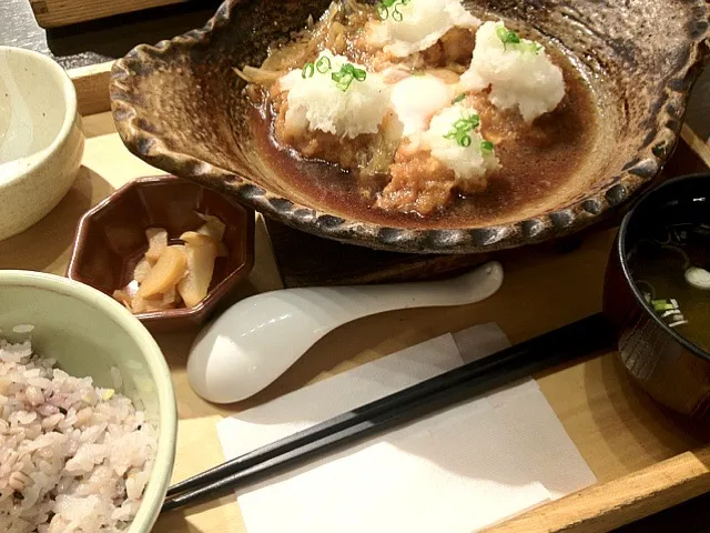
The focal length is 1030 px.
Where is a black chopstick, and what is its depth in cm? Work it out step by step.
Pixel: (395, 410)
Edge pixels: (165, 500), (608, 327)
Apparent size = √((608 - 165)² + (500 - 327)²) = 476 px
True size ≈ 20.0 cm
Depth = focal length × true size / apparent size = 1030 × 20.0 / 476 = 43.3 cm
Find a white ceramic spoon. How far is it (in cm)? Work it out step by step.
Pixel: (303, 324)
Edge pixels: (188, 366), (498, 264)
Apparent size = √((498 - 188)² + (366 - 264)²) = 326 px
True size ≈ 14.1 cm
Depth = focal length × true size / apparent size = 1030 × 14.1 / 326 = 44.5 cm
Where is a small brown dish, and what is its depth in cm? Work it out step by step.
Pixel: (173, 213)
Edge pixels: (75, 238), (253, 247)
Apparent size = √((253 - 75)² + (247 - 238)²) = 178 px
True size ≈ 8.1 cm
Depth = focal length × true size / apparent size = 1030 × 8.1 / 178 = 46.9 cm
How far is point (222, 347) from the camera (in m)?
0.435
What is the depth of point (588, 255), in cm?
49.0
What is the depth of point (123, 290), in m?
0.465
